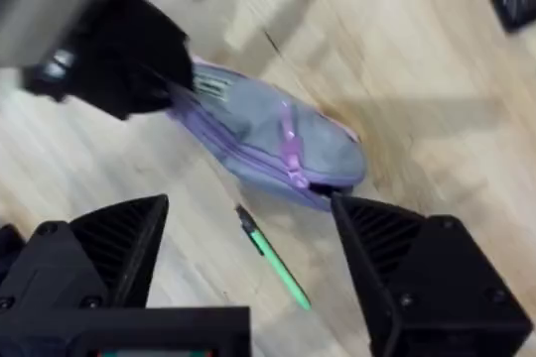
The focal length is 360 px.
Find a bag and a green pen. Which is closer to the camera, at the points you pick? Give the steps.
Bag: at (292, 153), depth ≈ 31.2 cm
Green pen: at (250, 227), depth ≈ 41.0 cm
Comparison: 31.2 < 41.0
Closer to the camera: bag
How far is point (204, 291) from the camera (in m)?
0.45
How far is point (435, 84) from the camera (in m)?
0.35
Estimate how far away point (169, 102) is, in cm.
31.9
